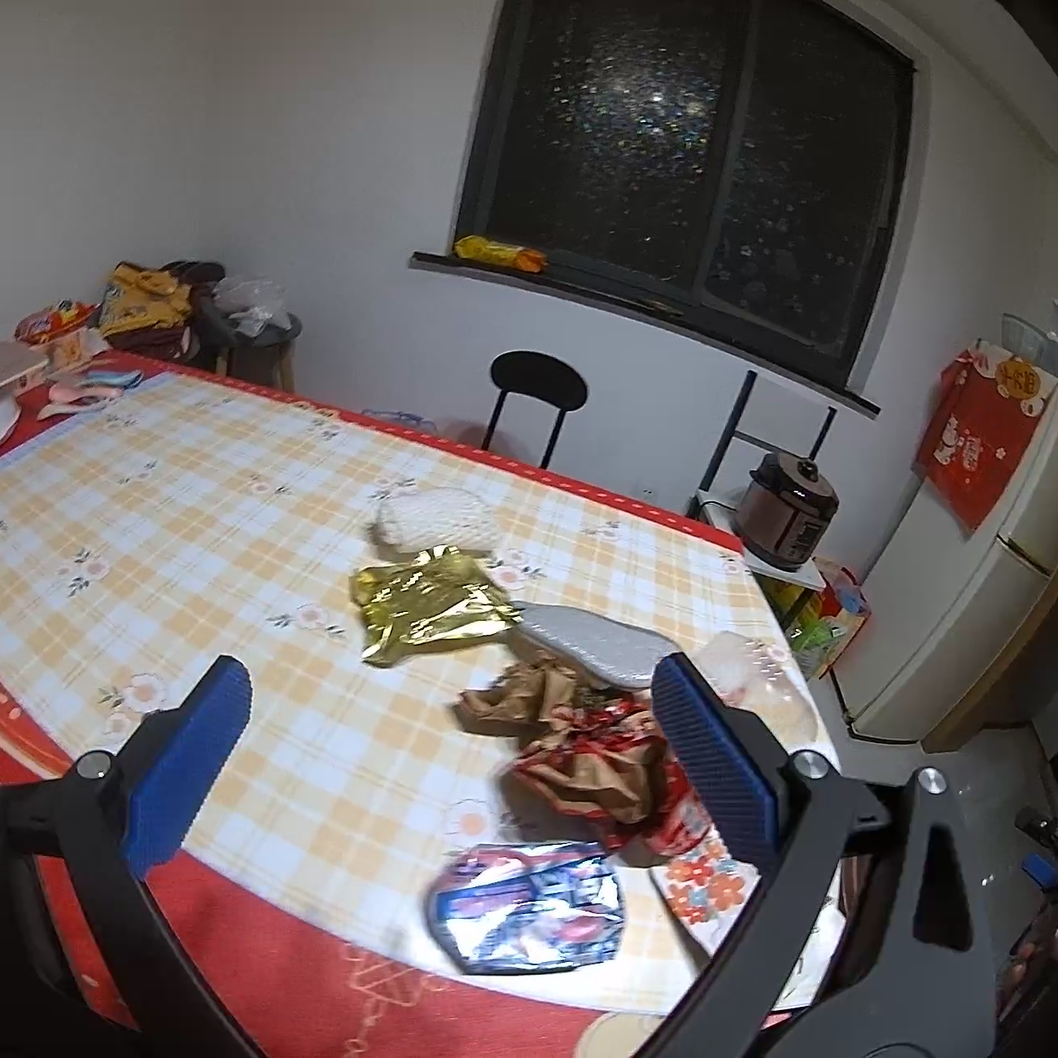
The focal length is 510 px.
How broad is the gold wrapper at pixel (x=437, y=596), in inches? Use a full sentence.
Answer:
The gold wrapper at pixel (x=437, y=596) has a width of 4.7 inches.
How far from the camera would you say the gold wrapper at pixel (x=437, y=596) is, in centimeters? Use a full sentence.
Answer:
From the lens, the gold wrapper at pixel (x=437, y=596) is about 43.5 centimeters away.
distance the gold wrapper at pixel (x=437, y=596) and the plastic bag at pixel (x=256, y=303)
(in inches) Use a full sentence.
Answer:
Going straight from the gold wrapper at pixel (x=437, y=596) to the plastic bag at pixel (x=256, y=303) covers 44.3 inches.
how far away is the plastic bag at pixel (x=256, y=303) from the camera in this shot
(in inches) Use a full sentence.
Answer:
In camera coordinates, the plastic bag at pixel (x=256, y=303) has a depth of 46.9 inches.
